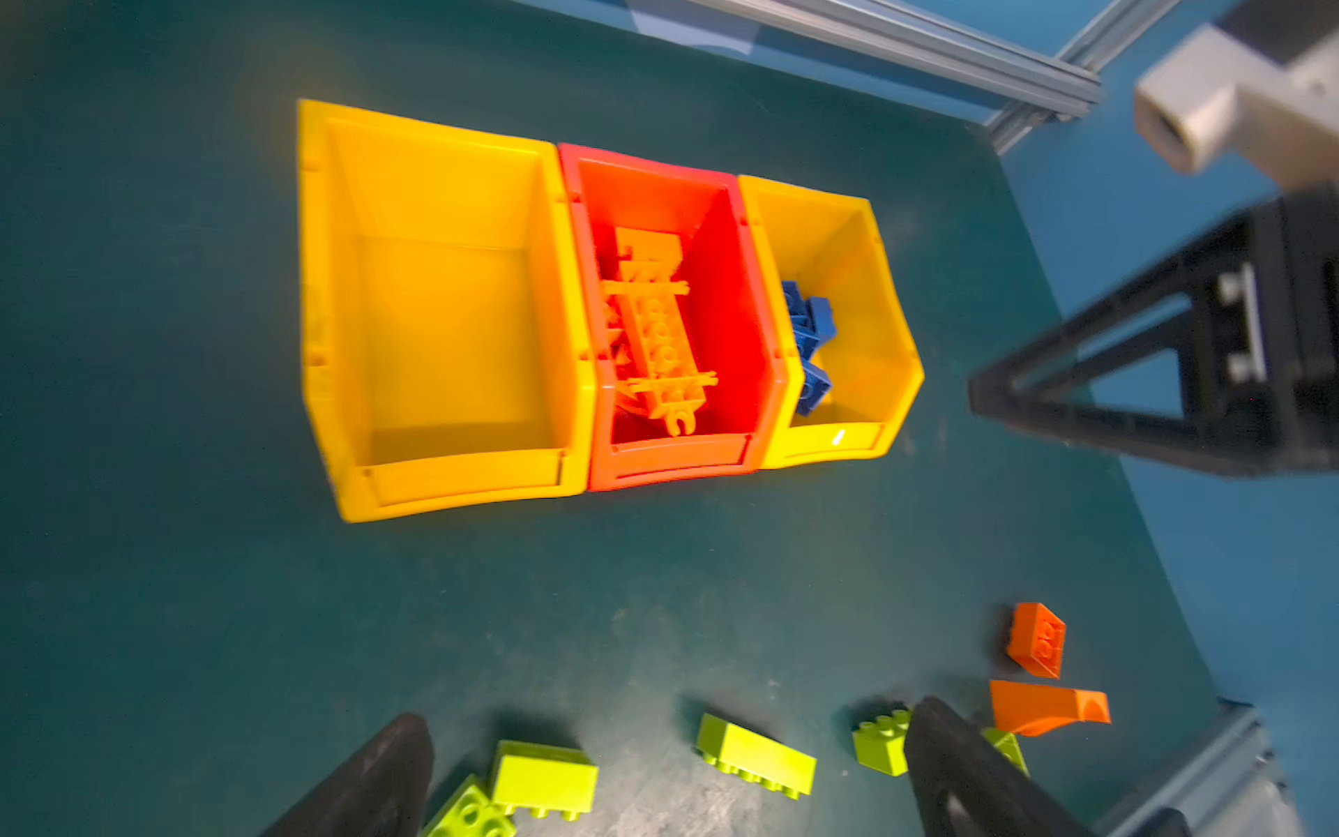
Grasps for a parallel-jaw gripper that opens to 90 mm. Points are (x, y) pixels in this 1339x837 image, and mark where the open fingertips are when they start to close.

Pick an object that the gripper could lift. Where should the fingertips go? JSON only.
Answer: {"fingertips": [[734, 796], [754, 712]]}

